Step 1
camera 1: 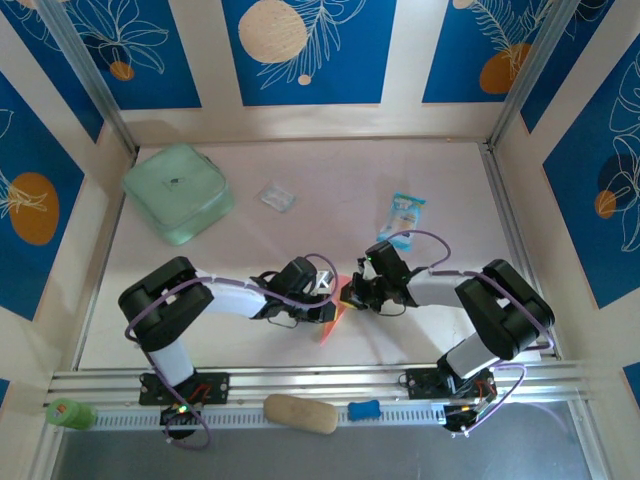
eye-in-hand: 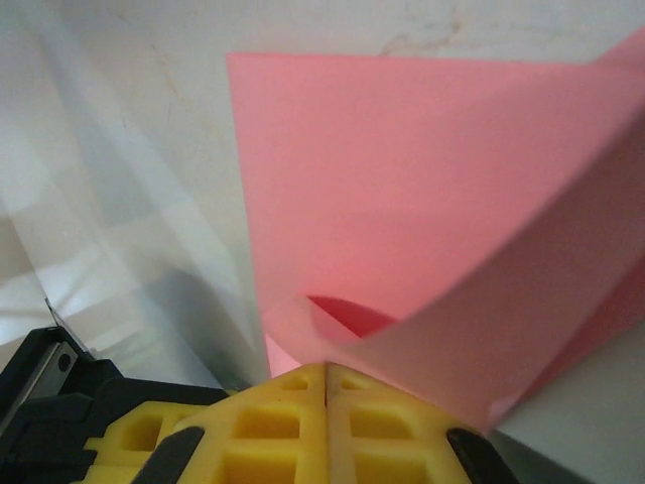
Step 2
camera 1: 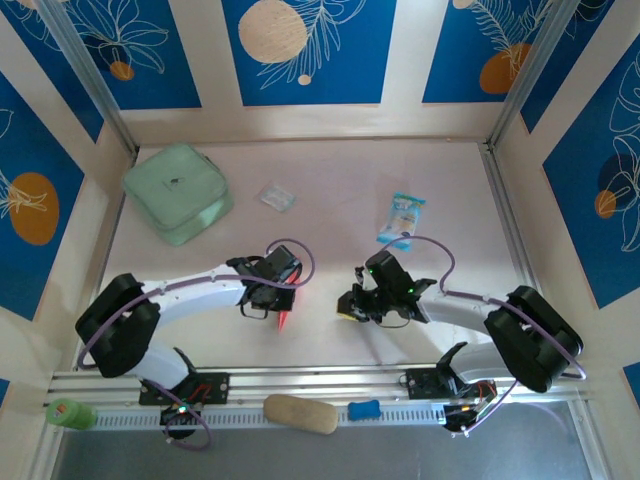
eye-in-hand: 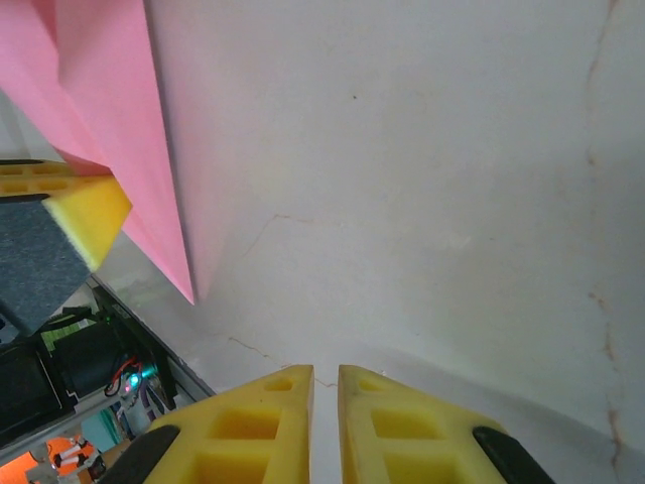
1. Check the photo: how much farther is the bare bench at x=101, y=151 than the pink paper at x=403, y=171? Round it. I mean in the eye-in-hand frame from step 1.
Looks like 10 cm.
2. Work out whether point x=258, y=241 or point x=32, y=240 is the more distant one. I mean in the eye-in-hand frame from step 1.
Point x=32, y=240, by depth.
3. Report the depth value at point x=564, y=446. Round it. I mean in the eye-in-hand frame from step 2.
8 cm, roughly.
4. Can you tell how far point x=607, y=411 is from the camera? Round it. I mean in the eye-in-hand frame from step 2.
Its depth is about 7 cm.
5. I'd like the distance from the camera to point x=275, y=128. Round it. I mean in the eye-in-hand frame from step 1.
I'd estimate 8 cm.
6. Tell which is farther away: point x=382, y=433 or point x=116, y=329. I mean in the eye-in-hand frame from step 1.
Point x=116, y=329.
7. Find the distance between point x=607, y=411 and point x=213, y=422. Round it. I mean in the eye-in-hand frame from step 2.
About 7 cm.
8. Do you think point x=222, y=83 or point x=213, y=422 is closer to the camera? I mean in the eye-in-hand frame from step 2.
Point x=213, y=422 is nearer.
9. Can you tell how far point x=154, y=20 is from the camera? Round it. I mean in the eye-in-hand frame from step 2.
About 15 cm.
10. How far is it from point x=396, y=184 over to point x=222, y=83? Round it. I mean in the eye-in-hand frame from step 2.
Approximately 8 cm.
